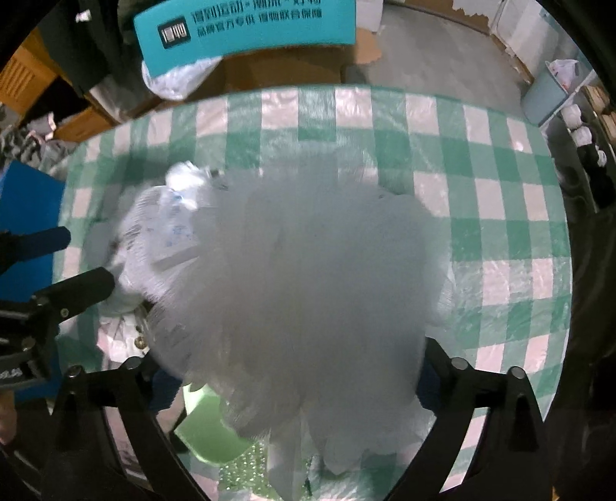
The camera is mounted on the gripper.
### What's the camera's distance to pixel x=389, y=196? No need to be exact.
6in

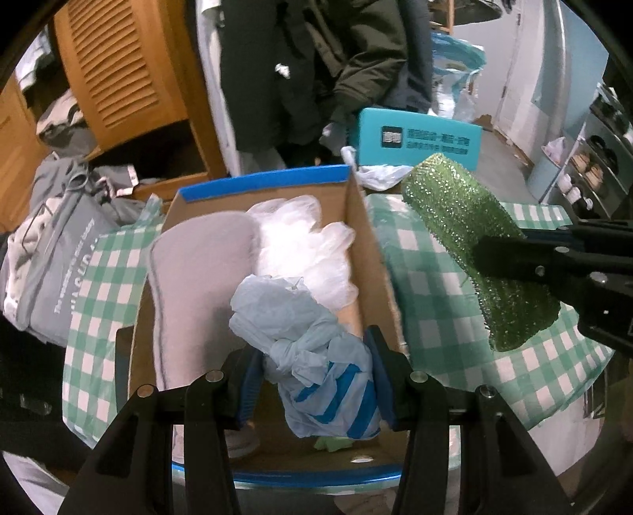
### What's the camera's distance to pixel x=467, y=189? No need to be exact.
4in

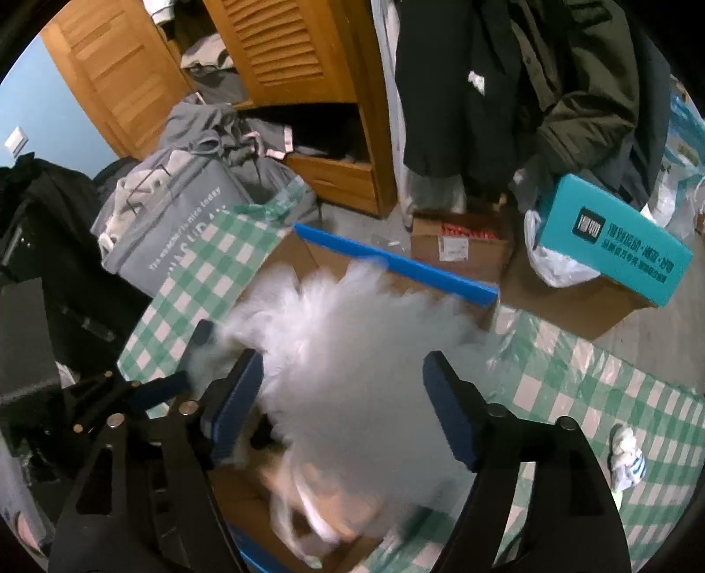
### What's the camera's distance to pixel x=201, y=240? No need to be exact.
20in

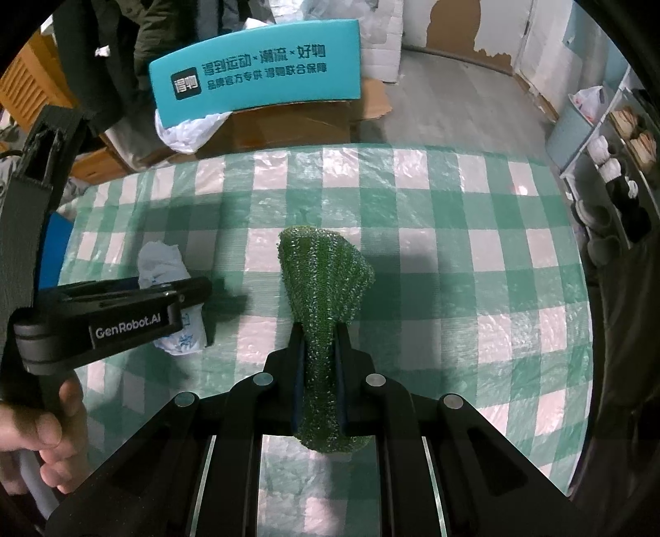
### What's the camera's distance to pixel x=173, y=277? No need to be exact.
6in

